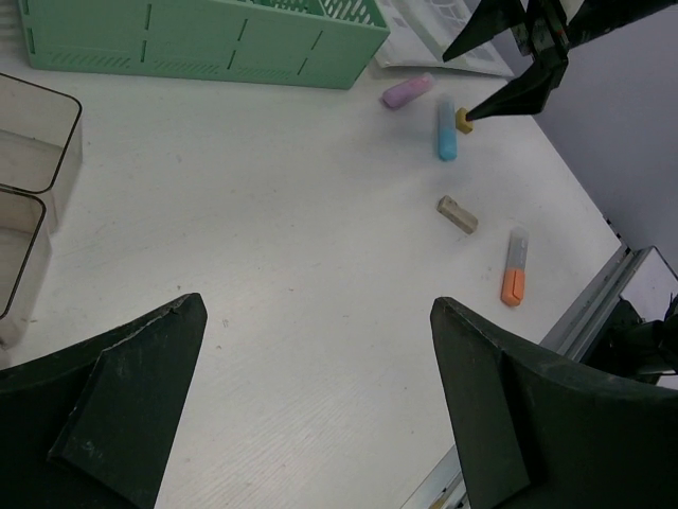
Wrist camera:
Comparing how far the spot at [215, 199] and the spot at [55, 433] are from the camera, the farther is the spot at [215, 199].
The distance from the spot at [588, 318] to the spot at [215, 199] is 50.9 centimeters.
Looking through the camera, the spot at [588, 318] is about 56.0 centimeters away.
Measured from the camera, the spot at [586, 182] is 75.4 centimeters away.
In this image, the spot at [306, 366] is behind the spot at [189, 494] by roughly 7.3 centimeters.
